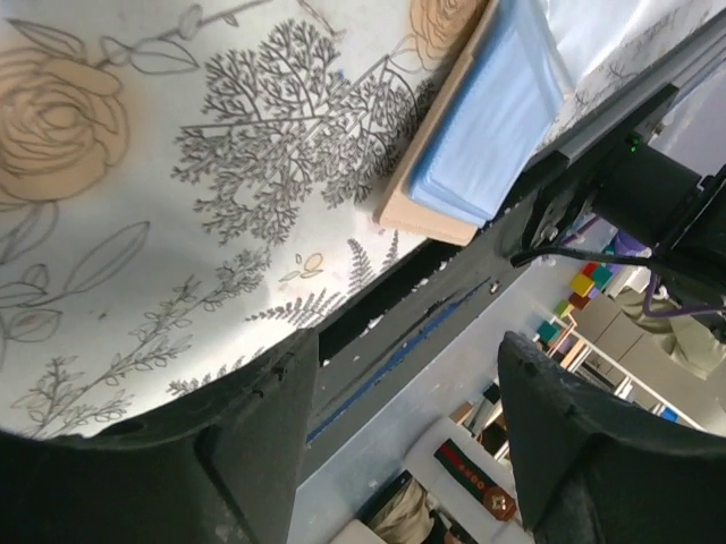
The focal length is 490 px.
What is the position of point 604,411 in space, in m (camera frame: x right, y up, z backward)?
(0.041, -0.024, -0.079)

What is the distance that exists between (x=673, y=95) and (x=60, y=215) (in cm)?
44.0

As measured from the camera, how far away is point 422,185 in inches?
6.19

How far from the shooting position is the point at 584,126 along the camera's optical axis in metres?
0.305

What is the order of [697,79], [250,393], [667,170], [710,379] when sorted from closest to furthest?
[250,393] → [667,170] → [697,79] → [710,379]

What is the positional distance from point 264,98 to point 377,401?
0.239 metres

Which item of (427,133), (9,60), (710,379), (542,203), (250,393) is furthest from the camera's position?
(710,379)

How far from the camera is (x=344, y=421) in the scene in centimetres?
28.6

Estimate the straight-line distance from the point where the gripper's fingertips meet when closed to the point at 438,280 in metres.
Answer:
0.117

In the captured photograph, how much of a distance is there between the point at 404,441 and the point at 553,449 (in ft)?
1.391

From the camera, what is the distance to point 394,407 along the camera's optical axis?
0.360 m

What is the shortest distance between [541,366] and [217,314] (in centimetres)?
9.1

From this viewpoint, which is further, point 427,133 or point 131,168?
point 427,133

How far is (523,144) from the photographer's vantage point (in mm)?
205

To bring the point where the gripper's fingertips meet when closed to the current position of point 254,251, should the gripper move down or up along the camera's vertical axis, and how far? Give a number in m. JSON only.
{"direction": "up", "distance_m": 0.026}

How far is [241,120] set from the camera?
10.7 centimetres

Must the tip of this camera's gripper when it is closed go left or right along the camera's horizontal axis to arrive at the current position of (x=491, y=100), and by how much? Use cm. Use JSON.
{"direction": "right", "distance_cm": 3.0}

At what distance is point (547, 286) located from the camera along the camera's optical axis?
0.556 meters

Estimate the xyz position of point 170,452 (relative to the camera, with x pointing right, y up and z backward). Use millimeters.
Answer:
(-23, -22, -61)

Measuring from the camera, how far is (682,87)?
0.427 meters

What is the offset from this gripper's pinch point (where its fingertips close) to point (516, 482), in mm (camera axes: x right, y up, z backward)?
(24, -31, 34)

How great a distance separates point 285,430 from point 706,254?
30.2 centimetres

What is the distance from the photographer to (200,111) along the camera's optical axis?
0.326ft

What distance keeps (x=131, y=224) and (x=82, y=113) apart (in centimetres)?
2.6

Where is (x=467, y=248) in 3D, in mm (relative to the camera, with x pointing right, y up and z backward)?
(58, 13, -265)

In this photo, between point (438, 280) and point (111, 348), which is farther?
point (438, 280)
